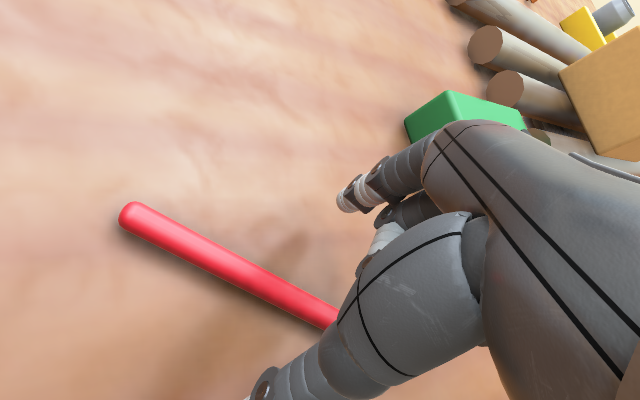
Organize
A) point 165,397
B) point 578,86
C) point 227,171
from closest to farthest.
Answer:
1. point 165,397
2. point 227,171
3. point 578,86

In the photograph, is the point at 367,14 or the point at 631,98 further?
the point at 631,98

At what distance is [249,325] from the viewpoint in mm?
161

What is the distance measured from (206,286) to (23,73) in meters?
0.098

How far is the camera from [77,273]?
13.2 cm

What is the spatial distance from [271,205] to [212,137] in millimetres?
40

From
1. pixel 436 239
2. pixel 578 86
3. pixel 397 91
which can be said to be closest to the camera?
pixel 436 239

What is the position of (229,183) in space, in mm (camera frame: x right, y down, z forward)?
(-39, -7, 180)

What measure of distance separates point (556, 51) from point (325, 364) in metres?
0.611

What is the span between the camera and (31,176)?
13.4 cm

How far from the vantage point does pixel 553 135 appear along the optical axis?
0.368 m

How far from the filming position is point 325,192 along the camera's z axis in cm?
21.5

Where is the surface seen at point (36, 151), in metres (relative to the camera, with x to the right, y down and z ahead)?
(-0.093, -0.016, 0.138)

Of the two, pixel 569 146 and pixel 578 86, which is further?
pixel 578 86

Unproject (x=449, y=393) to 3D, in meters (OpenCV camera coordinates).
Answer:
(0.066, 0.099, 0.215)

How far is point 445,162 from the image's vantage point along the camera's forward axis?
9.9 centimetres

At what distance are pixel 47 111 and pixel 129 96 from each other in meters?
0.030

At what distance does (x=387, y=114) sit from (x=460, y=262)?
218 millimetres

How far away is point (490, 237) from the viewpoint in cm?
7.0

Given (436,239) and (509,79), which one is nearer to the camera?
(436,239)

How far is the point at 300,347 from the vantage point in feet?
0.562

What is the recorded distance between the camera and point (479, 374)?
235 millimetres

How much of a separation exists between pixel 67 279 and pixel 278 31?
17.4 centimetres
